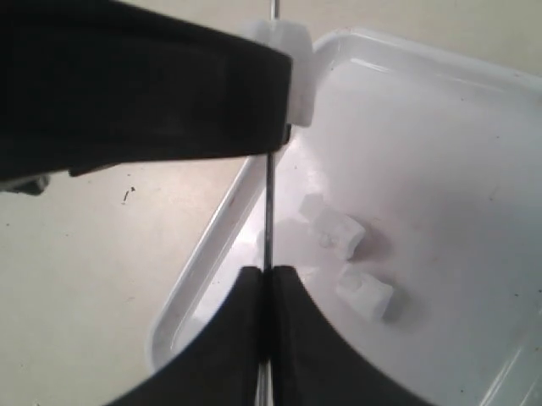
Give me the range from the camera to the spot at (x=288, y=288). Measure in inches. 4.0 in
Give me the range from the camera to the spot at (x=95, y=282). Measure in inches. 13.3 in
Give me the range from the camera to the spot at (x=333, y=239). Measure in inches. 9.6 in
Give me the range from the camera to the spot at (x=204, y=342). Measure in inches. 3.1 in
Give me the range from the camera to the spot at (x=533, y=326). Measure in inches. 7.4 in
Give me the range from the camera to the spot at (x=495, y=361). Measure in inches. 7.6 in
